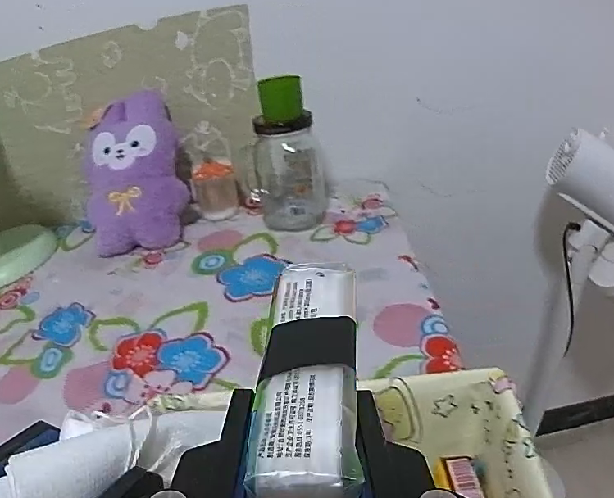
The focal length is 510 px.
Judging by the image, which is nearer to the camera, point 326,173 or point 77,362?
point 77,362

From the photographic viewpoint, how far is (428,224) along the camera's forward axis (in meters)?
0.795

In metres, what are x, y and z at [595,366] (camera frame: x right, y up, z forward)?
(0.660, -0.258, 0.996)

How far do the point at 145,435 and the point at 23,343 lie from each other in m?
0.449

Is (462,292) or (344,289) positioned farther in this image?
(462,292)

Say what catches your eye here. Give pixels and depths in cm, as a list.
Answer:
- yellow basket (500, 414): 23.3 cm
- tissue pack (303, 423): 9.1 cm

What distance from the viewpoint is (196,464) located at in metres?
0.088

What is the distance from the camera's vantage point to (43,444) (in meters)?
0.117

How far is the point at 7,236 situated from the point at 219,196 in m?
0.351

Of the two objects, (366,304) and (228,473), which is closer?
(228,473)

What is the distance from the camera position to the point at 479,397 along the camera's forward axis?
0.254 metres

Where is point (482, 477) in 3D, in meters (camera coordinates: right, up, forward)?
(0.097, -0.124, 0.245)

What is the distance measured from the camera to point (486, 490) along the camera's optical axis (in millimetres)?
237

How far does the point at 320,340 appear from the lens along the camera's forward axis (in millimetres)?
113

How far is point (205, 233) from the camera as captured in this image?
652 millimetres

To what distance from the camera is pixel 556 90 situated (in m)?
0.693

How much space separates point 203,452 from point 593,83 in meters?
0.824

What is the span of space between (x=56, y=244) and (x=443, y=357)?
0.572m
